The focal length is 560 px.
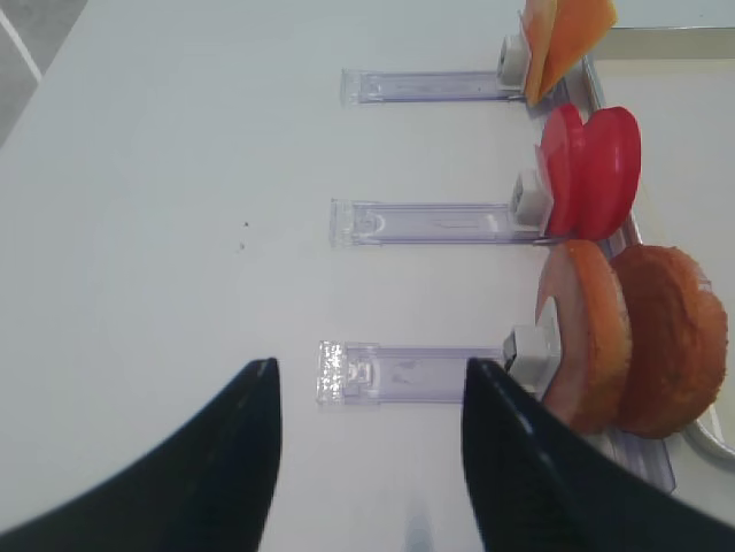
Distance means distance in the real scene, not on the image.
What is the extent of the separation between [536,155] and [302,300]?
0.183 meters

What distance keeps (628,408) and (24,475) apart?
0.317 metres

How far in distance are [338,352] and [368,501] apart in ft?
0.283

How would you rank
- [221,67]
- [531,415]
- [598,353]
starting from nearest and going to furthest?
[531,415]
[598,353]
[221,67]

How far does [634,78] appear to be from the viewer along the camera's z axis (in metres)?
0.476

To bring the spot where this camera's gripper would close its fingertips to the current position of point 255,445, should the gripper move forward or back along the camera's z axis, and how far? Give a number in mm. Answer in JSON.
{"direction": "back", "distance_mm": 25}

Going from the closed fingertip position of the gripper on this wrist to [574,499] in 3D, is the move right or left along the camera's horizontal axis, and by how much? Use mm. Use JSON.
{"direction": "right", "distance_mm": 24}

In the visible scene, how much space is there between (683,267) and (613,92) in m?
0.261

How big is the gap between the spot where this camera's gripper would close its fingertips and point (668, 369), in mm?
184

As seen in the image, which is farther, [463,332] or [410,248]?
[410,248]

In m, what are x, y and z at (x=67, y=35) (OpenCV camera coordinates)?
(-0.298, -0.212, 0.561)

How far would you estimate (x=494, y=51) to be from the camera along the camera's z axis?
1.666ft

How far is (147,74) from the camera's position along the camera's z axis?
516mm

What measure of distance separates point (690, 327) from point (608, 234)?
116 millimetres

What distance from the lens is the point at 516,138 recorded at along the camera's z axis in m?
0.445

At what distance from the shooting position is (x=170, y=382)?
1.105 ft

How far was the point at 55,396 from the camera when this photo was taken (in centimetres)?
33.5

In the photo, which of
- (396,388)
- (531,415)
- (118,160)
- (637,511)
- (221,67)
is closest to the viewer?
(637,511)

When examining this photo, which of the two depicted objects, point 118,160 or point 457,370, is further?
point 118,160

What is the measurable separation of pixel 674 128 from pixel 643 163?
0.048 m

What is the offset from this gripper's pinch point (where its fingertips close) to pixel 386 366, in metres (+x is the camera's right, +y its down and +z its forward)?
(0.010, 0.042, 0.216)

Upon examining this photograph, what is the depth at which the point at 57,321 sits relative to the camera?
36.4 cm

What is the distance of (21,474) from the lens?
30.9 cm

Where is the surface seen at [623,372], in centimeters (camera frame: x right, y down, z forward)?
(10.7, 5.1, 23.9)

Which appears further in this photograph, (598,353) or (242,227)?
(242,227)

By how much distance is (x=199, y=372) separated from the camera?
340 millimetres

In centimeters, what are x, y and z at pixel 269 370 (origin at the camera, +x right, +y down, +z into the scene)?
(-1.9, 2.3, 10.9)
